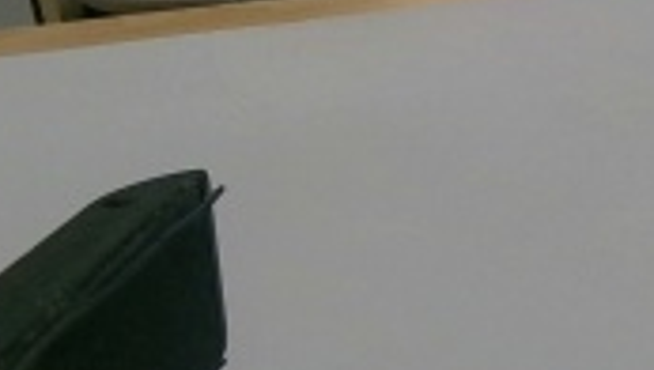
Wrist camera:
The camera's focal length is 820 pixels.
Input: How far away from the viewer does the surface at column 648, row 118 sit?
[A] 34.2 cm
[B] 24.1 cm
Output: A
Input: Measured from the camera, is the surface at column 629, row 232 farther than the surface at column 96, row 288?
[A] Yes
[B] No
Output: A
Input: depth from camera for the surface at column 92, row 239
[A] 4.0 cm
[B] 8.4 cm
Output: B
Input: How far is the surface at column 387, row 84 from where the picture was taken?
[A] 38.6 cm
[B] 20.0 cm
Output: A
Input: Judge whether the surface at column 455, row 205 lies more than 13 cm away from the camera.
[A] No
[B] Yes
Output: B
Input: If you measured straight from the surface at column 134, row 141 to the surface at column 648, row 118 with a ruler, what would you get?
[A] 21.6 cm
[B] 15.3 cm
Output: A
